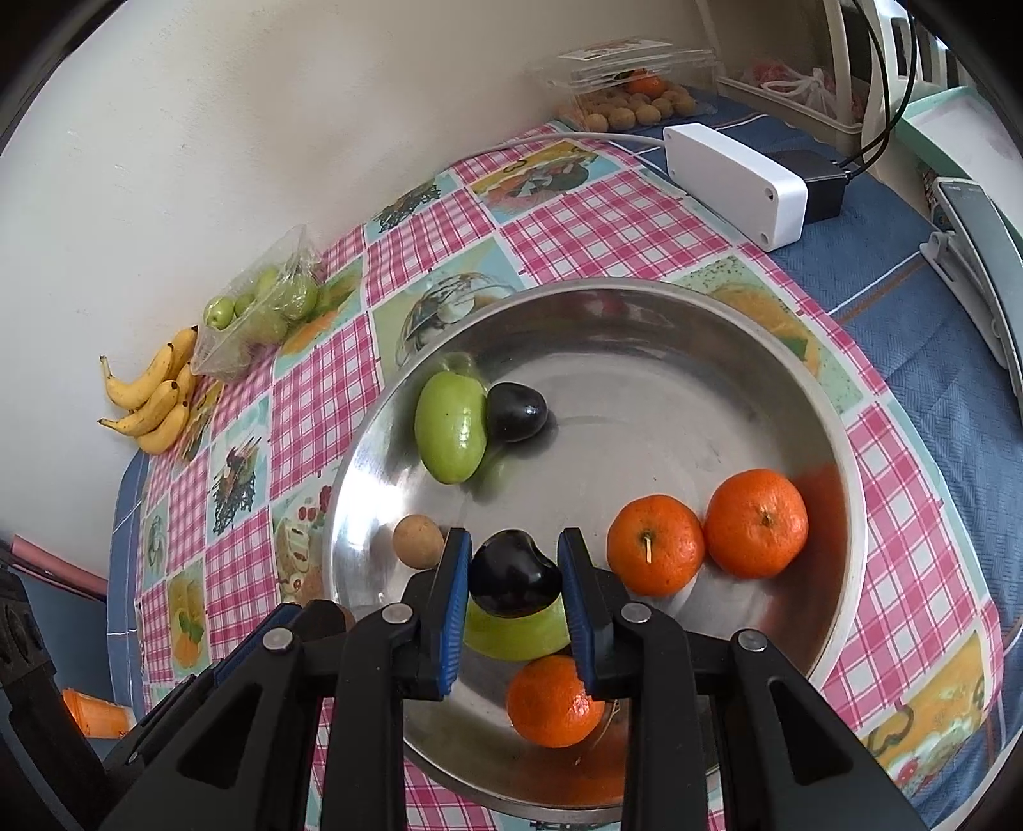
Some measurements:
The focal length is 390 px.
Q: In the real world, how wide is the green oval fruit at (x=452, y=402) (millimeters)? A rough figure will do. Just the number.
A: 33
Q: Measure the green oval fruit at (x=452, y=402) for me, longest side. I need it in millimeters. A rough figure will do. Just the number.
A: 52
Q: Quick one: depth of the green oval fruit at (x=452, y=402) (millimeters)? A rough figure will do. Just the number.
A: 177
